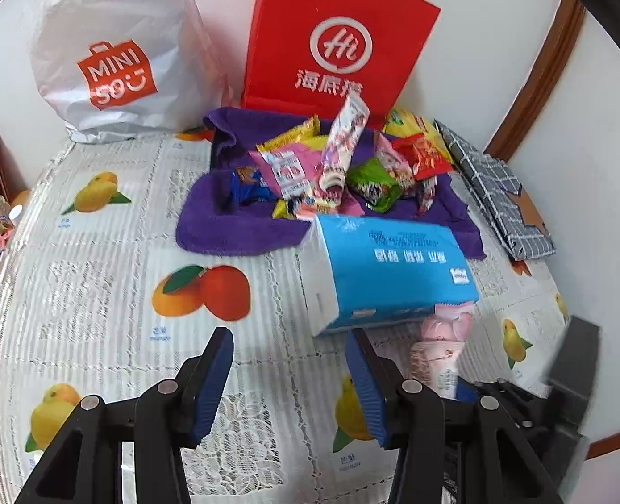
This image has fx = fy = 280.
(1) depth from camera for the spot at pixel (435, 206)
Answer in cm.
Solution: Somewhere near 36.6 cm.
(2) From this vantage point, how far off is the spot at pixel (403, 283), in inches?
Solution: 7.8 in or so.
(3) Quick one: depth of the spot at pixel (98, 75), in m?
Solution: It's roughly 0.198 m from the lens.
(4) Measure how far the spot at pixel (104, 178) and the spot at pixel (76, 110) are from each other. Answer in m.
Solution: approx 0.114 m
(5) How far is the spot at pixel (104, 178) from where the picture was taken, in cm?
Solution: 24.4 cm, roughly.
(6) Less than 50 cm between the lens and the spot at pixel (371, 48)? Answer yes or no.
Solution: Yes.
